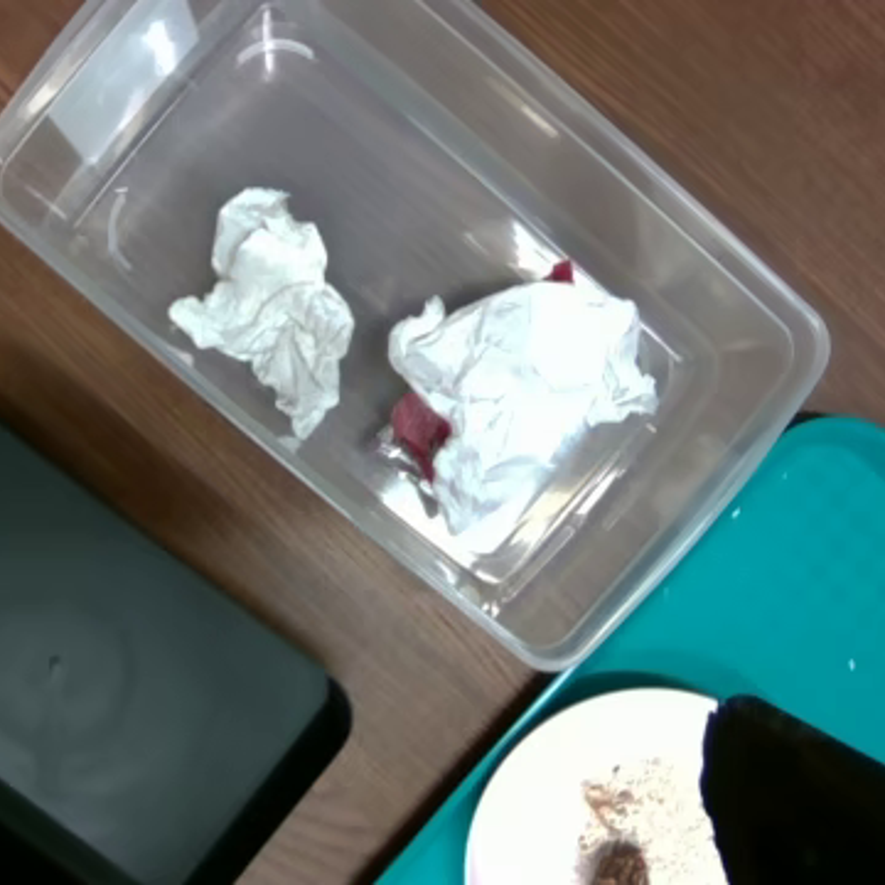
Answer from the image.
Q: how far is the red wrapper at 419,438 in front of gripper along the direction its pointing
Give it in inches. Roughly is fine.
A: The red wrapper at 419,438 lies ahead of the gripper tips, along the gripper axis, by 11 in.
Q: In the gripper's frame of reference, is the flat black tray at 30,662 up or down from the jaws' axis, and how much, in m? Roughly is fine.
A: For the arm to point straight at the flat black tray at 30,662, its up/down shift in the end effector's frame is 0.21 m down.
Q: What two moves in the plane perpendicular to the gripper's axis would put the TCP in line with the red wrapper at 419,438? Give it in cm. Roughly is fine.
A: To center the red wrapper at 419,438 on the tool axis, the gripper moves 4 cm to the right and 9 cm down.
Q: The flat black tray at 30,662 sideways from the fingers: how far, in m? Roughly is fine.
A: The off-center distance of the flat black tray at 30,662 from the gripper centerline is 0.15 m to the left.
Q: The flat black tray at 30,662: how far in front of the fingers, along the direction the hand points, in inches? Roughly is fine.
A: Counting only the direction the gripper points, the flat black tray at 30,662 is ahead of the jaw tips by 10 in.
